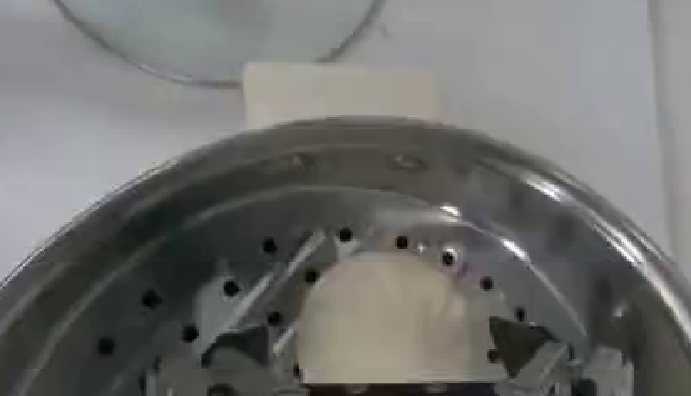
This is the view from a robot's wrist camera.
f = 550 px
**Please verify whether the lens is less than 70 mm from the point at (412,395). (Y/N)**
N

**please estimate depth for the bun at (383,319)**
about 239 mm

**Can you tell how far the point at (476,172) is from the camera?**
about 207 mm

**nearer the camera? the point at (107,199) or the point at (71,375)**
the point at (107,199)

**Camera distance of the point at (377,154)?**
about 206 mm

